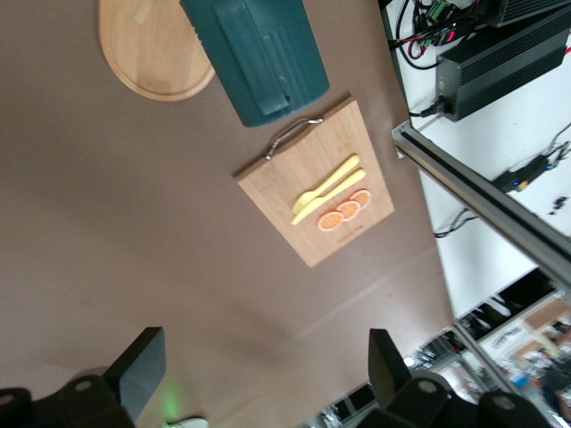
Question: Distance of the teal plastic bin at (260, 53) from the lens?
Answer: Around 21.3 centimetres.

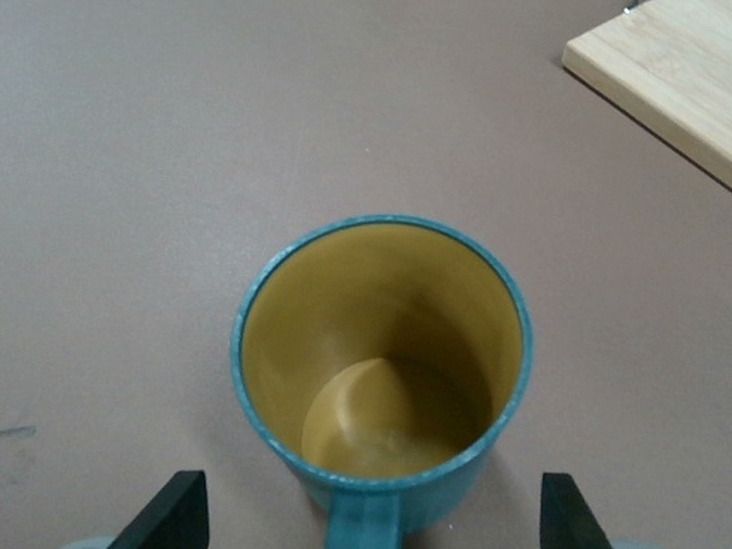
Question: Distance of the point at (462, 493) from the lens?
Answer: Around 19.6 centimetres.

